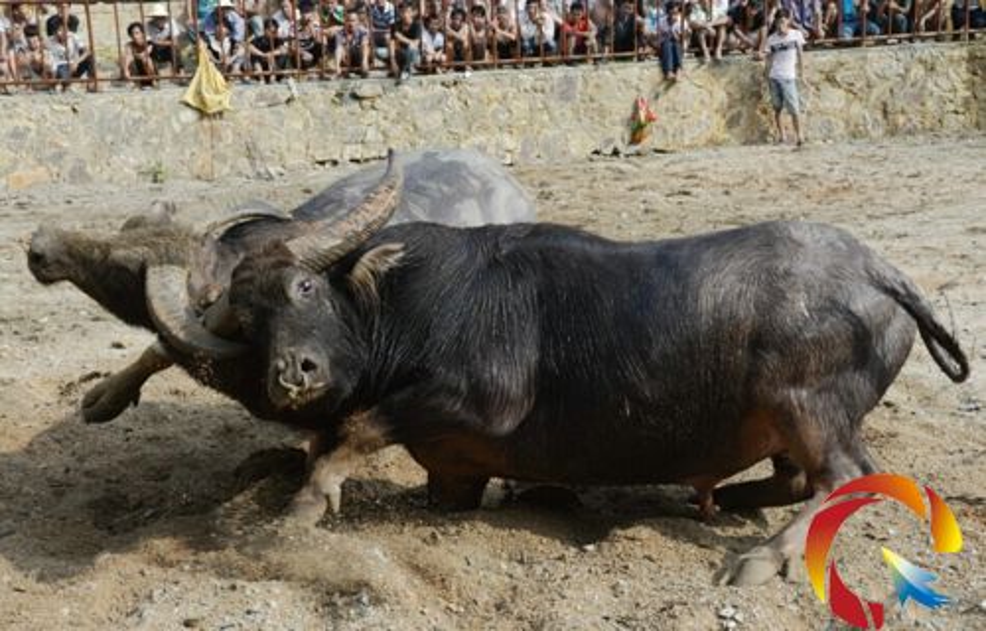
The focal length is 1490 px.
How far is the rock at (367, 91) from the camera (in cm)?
1527.3
